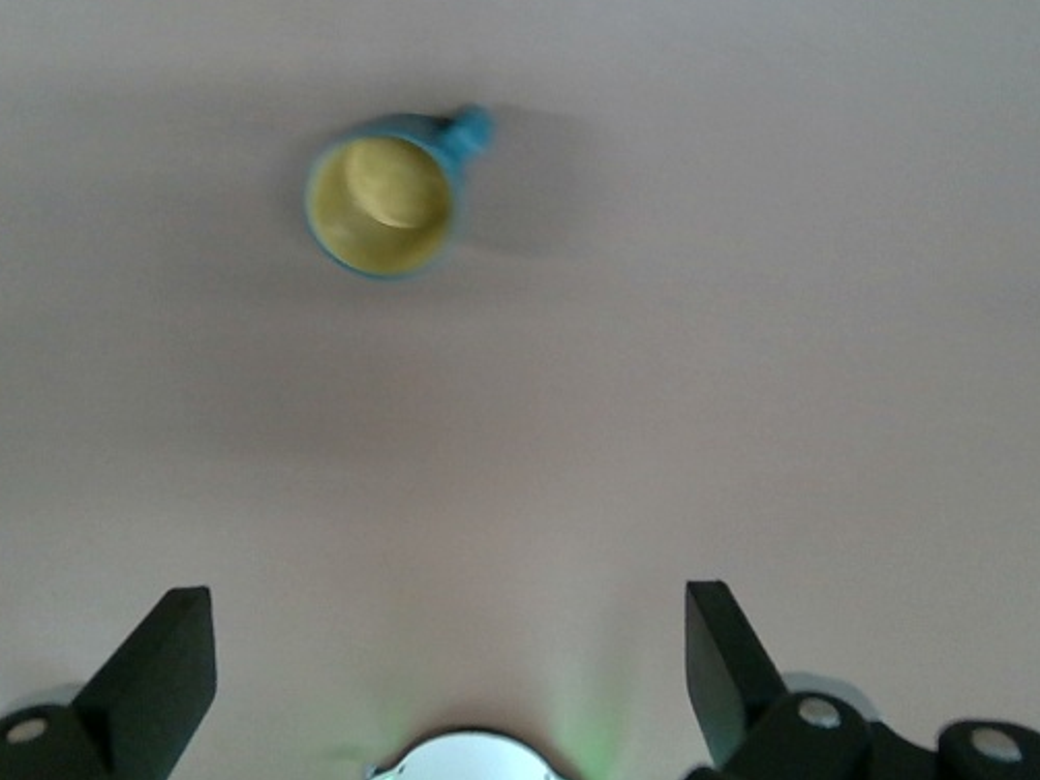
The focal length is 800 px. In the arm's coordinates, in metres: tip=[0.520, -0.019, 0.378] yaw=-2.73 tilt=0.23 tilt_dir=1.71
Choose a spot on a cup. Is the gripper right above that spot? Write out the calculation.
Cup: pixel (385, 185)
Spot straight below the gripper: (516, 202)
Gap right in the image ~ -0.084 m
Gap up in the image ~ 0.013 m
Image right, in the arm's axes = (cos(yaw), sin(yaw)) = (cos(-2.73), sin(-2.73)) = (-0.916, -0.400)
Image up, in the arm's axes = (-sin(yaw), cos(yaw)) = (0.400, -0.916)
Move = gap right * image right + gap up * image up = -0.084 * (-0.916, -0.400) + 0.013 * (0.400, -0.916) = (0.082, 0.022) m
Goal = tip + move = (0.520, -0.019) + (0.082, 0.022) = (0.602, 0.003) m
Distance to move = sqrt(0.082**2 + 0.022**2) = 0.085 m
Lined up (within 0.02 m)? 0.085 >= 0.02, so no
